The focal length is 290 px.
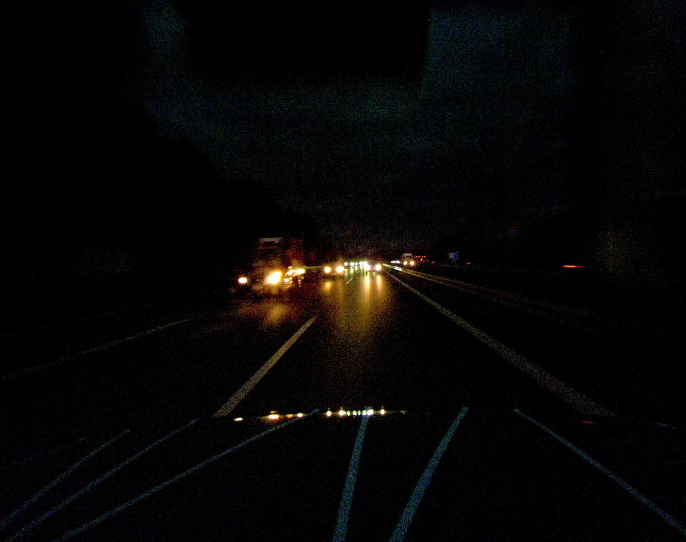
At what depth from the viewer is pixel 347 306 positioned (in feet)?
34.7

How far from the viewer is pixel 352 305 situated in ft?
35.4

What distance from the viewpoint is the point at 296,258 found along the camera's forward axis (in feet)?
55.5

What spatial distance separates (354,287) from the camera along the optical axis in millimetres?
17678

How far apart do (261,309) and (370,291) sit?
602 cm

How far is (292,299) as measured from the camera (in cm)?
1325

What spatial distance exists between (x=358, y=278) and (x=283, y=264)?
11.8 m

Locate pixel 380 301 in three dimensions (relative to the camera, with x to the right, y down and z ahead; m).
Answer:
(1.53, 1.21, 11.52)

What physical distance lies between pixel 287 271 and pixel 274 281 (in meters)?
1.35

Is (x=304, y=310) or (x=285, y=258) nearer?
(x=304, y=310)

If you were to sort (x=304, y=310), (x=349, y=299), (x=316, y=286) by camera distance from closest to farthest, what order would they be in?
1. (x=304, y=310)
2. (x=349, y=299)
3. (x=316, y=286)

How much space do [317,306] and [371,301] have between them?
82.9 inches

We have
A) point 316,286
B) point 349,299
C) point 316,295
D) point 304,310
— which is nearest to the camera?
point 304,310

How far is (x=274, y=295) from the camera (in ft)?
48.5

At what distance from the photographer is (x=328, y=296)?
13717 millimetres

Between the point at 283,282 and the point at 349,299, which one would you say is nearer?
the point at 349,299

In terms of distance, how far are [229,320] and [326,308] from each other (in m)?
3.06

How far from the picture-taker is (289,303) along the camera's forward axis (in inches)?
480

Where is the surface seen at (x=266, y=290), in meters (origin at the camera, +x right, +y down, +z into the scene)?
(-3.45, 0.89, 13.57)

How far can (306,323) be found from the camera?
26.2 feet

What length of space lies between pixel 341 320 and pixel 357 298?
4.57 meters

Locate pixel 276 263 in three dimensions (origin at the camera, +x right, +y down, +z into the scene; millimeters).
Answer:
(-3394, -399, 15358)
